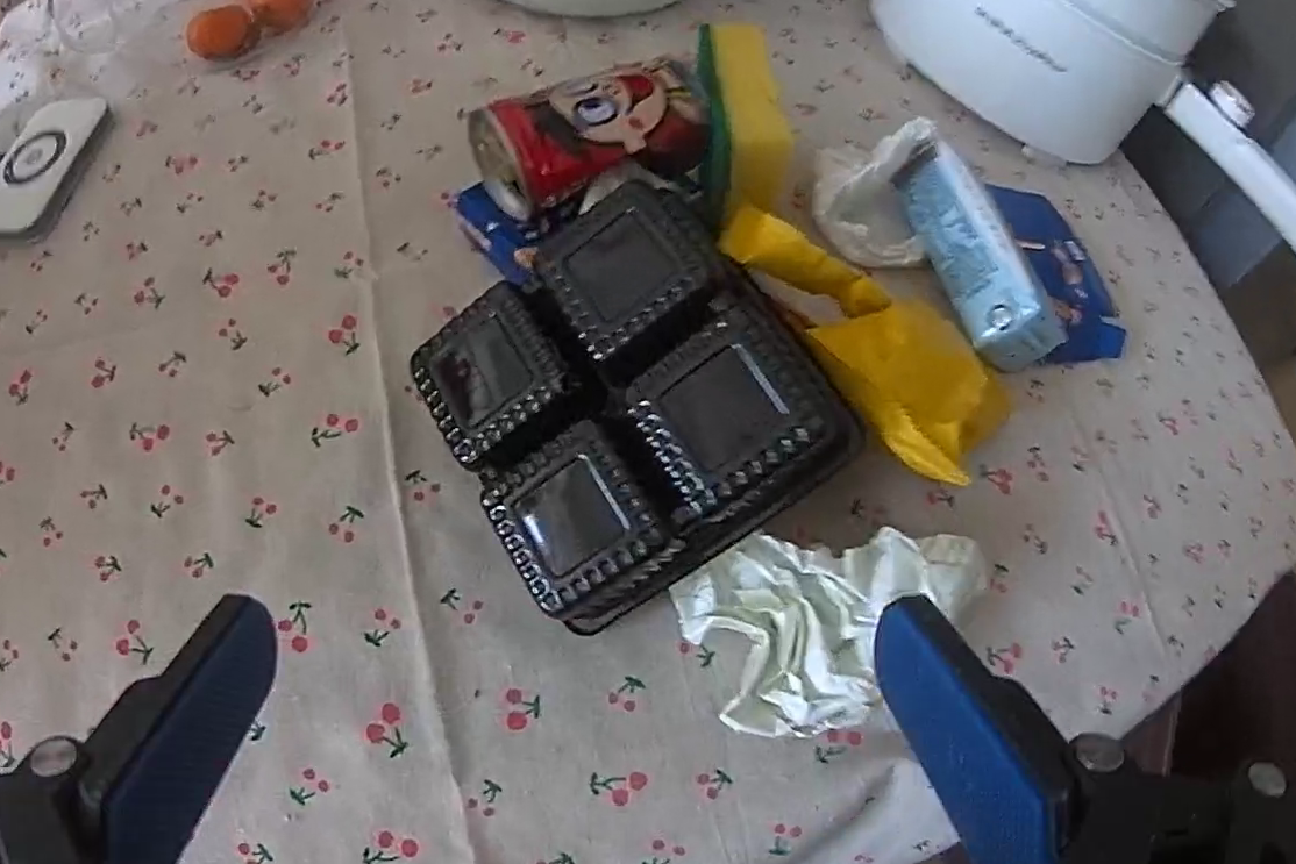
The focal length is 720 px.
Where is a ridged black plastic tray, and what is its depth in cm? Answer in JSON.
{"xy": [628, 395], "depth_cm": 20.3}
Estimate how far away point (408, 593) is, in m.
0.23
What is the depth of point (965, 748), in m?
0.08
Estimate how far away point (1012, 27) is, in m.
0.32
